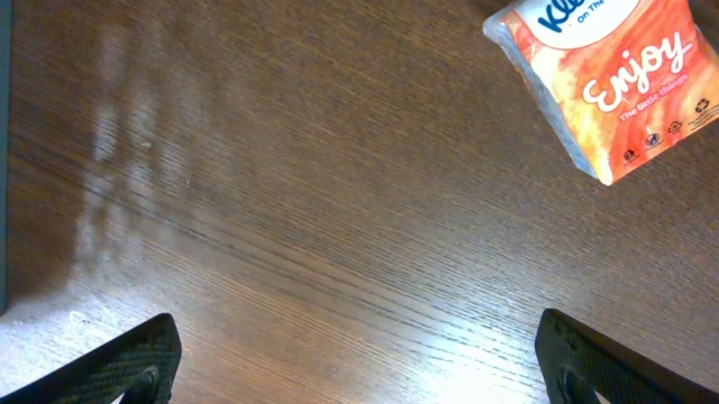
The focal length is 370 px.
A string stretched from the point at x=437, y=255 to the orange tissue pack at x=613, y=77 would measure 105 millimetres.
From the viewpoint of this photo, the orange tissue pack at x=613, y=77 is 117 millimetres away.
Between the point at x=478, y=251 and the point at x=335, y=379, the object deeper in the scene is the point at x=335, y=379.
